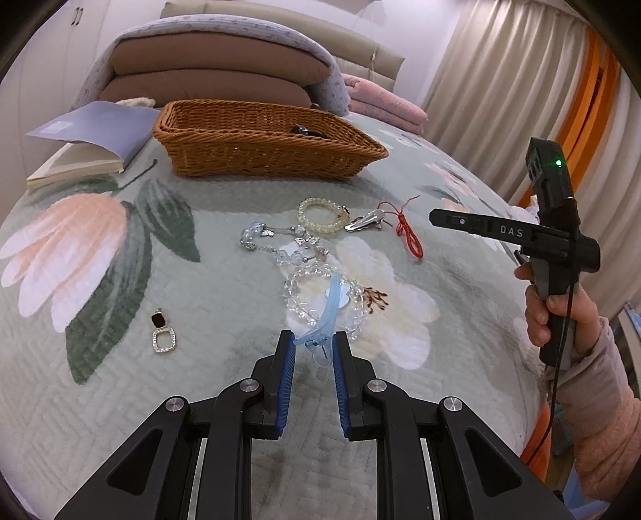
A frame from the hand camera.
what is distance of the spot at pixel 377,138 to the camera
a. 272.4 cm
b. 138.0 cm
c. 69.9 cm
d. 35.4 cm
c
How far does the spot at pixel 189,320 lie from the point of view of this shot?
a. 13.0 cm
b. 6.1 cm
a
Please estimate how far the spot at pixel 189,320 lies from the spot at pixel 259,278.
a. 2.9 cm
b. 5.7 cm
b
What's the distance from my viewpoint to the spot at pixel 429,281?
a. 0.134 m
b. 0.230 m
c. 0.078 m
b
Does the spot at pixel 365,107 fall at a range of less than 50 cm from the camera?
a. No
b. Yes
a
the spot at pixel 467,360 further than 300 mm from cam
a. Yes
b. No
b
